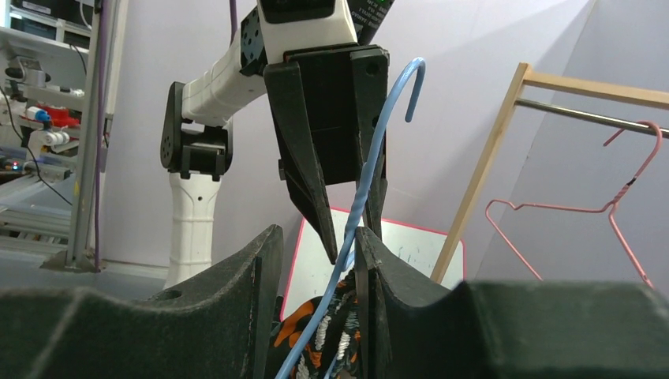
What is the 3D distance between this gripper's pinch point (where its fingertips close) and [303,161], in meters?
0.071

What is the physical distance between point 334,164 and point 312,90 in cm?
5.8

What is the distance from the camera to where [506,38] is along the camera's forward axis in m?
0.840

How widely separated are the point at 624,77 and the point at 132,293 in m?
1.177

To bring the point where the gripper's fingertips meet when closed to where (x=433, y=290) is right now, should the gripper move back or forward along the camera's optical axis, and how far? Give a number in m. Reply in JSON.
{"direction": "back", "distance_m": 0.075}

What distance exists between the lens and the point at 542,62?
2.892 feet

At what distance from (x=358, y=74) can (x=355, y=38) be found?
0.125 feet

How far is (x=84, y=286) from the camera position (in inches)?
27.00

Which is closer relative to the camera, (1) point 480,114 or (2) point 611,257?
(2) point 611,257

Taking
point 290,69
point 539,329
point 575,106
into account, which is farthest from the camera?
point 575,106

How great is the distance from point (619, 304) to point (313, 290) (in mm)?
753

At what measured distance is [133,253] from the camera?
31.04 inches

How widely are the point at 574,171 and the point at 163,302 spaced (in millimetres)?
978

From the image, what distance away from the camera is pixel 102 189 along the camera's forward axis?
73.0 cm

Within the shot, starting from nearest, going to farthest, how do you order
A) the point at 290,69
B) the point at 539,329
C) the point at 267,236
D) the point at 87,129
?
1. the point at 539,329
2. the point at 267,236
3. the point at 290,69
4. the point at 87,129

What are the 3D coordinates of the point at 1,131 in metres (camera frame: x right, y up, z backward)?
(-1.059, 0.195, -1.074)

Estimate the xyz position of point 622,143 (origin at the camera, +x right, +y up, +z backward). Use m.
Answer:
(0.627, 0.108, -0.738)

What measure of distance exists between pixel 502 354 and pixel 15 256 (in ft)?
3.201

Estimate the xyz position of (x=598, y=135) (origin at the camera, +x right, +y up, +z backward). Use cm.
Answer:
(61.5, 13.4, -79.0)

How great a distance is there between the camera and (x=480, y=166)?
0.470 meters

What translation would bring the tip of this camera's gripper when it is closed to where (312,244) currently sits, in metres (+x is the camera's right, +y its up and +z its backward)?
(-0.046, -0.102, -0.650)

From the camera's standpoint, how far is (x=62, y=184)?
1.001m

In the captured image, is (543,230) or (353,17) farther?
(543,230)

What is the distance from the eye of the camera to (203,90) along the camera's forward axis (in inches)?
17.58

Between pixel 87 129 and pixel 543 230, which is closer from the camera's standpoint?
pixel 87 129

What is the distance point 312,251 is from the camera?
0.792 m

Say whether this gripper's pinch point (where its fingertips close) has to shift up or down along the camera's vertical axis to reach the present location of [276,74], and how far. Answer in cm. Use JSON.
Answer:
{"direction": "up", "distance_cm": 8.7}
